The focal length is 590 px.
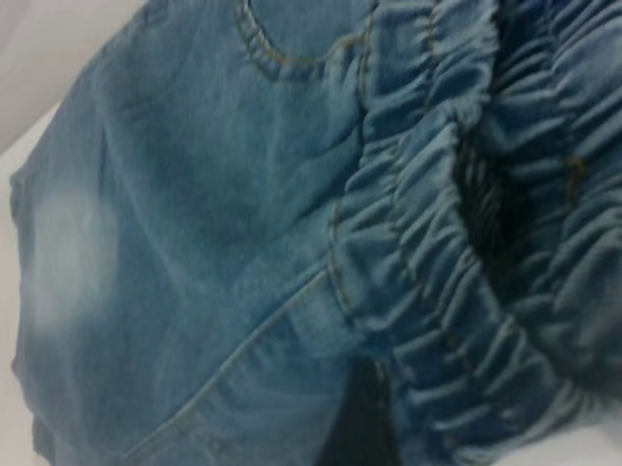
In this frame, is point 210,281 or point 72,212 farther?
point 72,212

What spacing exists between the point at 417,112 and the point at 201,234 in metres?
0.107

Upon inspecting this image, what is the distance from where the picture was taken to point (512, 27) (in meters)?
0.151

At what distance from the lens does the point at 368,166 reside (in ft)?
0.526

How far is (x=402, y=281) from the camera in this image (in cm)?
13.8

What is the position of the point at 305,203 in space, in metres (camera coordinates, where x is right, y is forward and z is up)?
(0.000, 0.189, 0.011)

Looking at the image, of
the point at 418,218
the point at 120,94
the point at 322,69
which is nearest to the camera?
the point at 418,218

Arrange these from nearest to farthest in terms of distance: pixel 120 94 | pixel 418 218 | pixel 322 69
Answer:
pixel 418 218, pixel 322 69, pixel 120 94

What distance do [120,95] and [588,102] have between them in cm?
22.7

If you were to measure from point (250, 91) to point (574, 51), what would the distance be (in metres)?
0.125

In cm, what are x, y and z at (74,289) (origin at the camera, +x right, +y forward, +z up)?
(-13.5, 34.7, -3.0)

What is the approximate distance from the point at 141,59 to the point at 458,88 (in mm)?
191

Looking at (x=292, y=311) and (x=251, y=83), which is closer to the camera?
(x=292, y=311)

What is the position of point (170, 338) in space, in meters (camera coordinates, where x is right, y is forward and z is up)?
(-0.060, 0.261, -0.044)

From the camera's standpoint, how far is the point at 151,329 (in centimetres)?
28.1

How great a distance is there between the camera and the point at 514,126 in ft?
0.480

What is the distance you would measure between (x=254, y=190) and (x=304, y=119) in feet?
0.110

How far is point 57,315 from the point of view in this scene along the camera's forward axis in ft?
1.200

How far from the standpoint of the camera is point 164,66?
0.279 metres

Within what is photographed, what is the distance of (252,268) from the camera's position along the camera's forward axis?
0.649 ft

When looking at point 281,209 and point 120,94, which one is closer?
point 281,209

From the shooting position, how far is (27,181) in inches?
16.95
